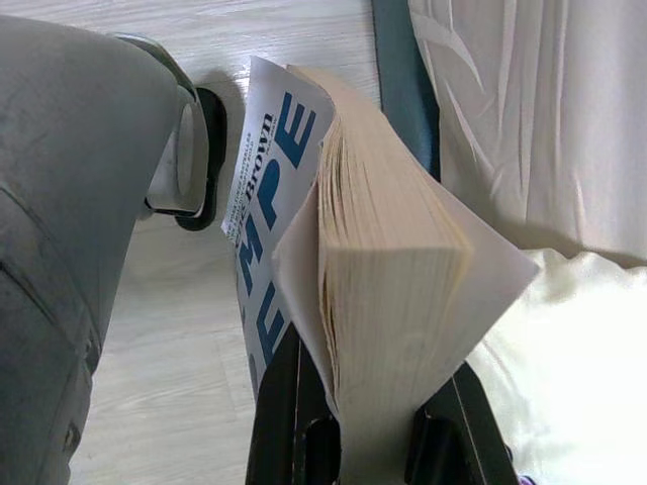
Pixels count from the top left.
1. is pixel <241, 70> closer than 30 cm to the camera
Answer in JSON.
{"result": false}
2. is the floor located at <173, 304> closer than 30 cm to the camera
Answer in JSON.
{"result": false}
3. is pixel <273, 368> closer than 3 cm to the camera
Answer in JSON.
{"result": false}
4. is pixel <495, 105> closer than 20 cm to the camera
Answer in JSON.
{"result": false}
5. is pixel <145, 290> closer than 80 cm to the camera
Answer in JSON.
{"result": true}
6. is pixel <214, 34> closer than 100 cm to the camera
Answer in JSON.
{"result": true}
